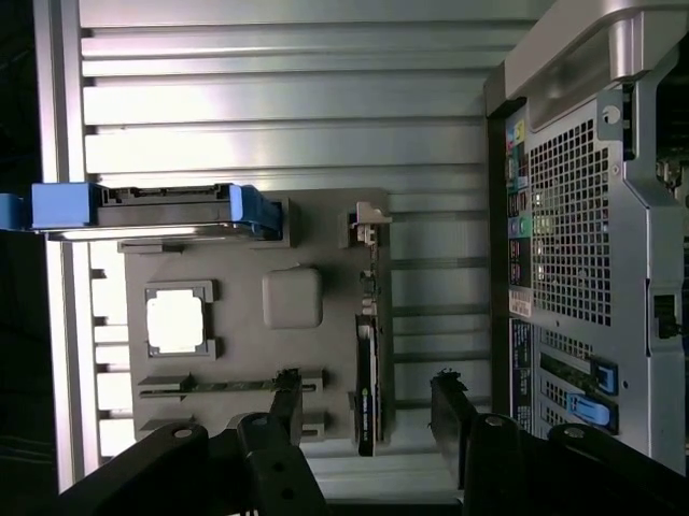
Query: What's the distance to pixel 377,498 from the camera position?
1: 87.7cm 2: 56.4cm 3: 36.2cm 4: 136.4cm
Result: 3: 36.2cm
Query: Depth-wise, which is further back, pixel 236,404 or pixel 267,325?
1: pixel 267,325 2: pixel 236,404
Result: 2: pixel 236,404
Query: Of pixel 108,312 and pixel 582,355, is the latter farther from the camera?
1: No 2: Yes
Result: 1: No
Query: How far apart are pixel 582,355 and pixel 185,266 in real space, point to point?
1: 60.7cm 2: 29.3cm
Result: 2: 29.3cm
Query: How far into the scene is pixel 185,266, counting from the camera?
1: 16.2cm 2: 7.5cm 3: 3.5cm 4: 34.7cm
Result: 4: 34.7cm
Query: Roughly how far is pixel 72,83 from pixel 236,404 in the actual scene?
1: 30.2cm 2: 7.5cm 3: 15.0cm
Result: 1: 30.2cm
